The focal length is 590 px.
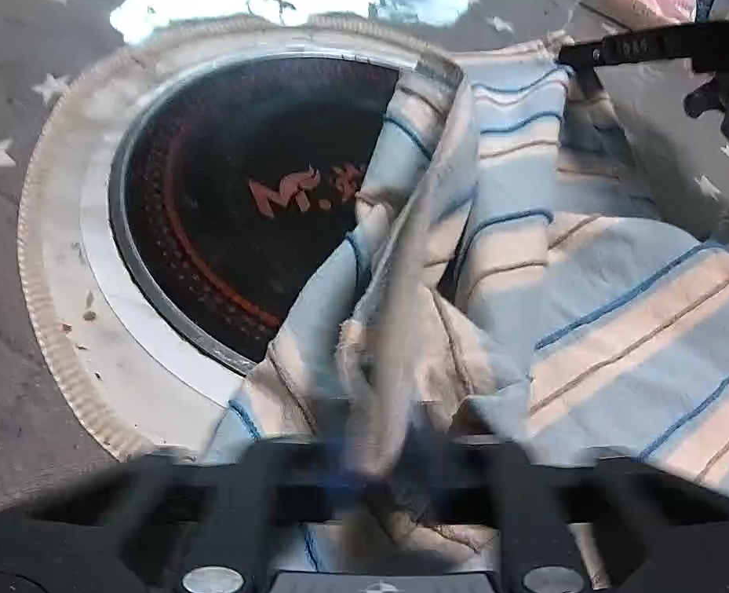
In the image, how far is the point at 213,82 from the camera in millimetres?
303

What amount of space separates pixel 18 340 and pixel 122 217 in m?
0.073

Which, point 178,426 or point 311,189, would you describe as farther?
point 311,189

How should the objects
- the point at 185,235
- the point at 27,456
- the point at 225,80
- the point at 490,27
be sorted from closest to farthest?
the point at 27,456 → the point at 185,235 → the point at 225,80 → the point at 490,27

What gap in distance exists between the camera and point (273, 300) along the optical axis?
23.0 centimetres

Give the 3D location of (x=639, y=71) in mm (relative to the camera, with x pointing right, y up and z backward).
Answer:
(247, 201, -456)

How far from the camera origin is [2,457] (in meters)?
0.161

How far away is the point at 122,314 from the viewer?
204 mm

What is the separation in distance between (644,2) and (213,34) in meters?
0.432

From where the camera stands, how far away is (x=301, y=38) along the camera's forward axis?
34.8 cm

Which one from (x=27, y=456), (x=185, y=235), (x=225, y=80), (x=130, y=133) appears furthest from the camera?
(x=225, y=80)

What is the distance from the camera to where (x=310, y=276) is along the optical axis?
241 millimetres

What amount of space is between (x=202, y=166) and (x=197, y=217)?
0.110 ft

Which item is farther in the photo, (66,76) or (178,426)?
(66,76)

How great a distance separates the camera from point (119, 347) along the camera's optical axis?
19.5cm

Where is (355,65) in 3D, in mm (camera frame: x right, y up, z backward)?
(-6, 142, -343)

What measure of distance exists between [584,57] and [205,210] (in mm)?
232

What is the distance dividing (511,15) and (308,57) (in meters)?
0.218

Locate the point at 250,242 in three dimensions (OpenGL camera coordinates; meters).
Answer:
(-0.048, 0.023, -0.244)

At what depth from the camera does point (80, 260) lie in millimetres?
214

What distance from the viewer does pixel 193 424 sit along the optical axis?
18.5cm

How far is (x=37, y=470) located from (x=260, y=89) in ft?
0.755

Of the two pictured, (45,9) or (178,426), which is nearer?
(178,426)
